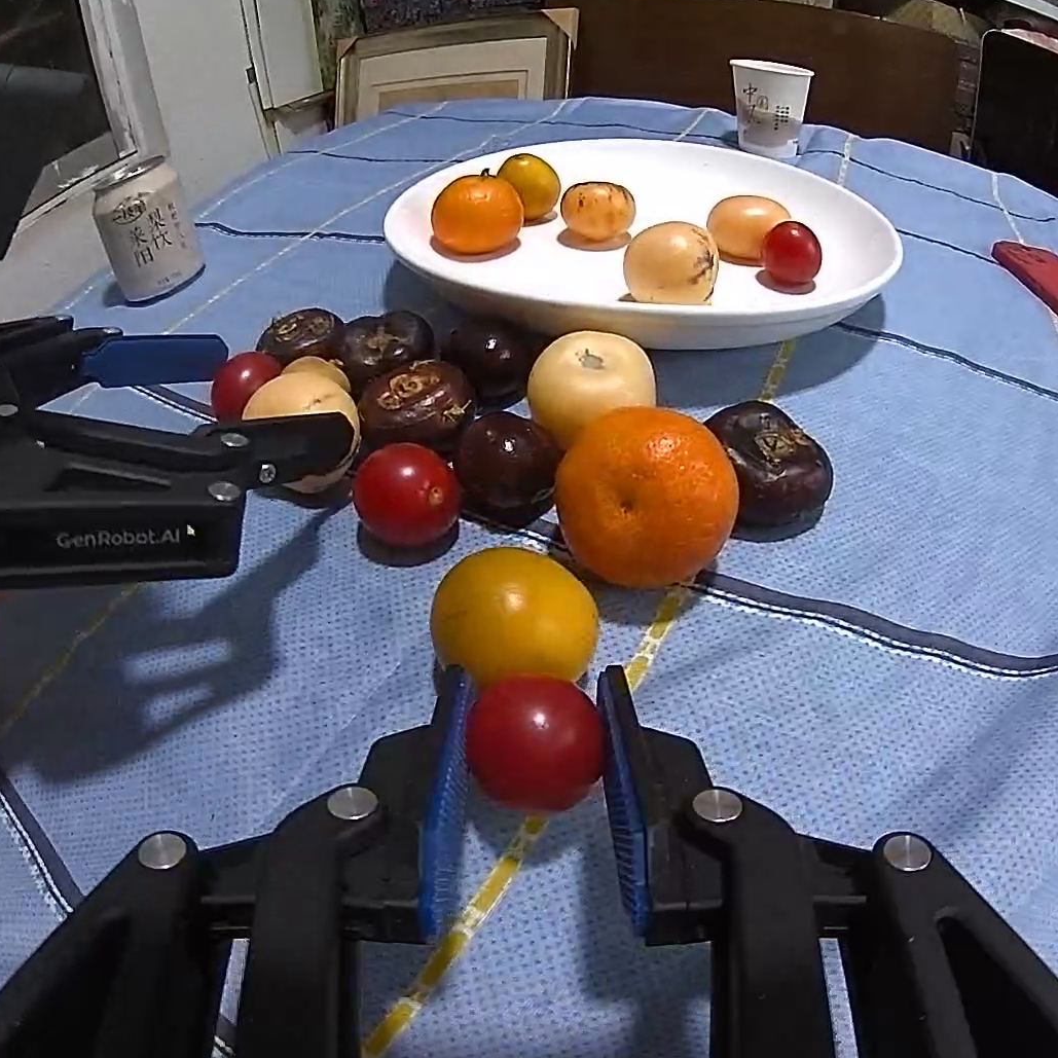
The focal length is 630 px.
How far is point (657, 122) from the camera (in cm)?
53.2
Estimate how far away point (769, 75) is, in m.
0.394
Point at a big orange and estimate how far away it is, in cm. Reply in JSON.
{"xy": [647, 496], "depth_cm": 14.6}
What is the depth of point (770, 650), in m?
0.152
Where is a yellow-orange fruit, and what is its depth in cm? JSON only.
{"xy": [515, 614], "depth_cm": 13.0}
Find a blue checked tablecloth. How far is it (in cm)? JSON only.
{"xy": [945, 566], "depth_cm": 16.5}
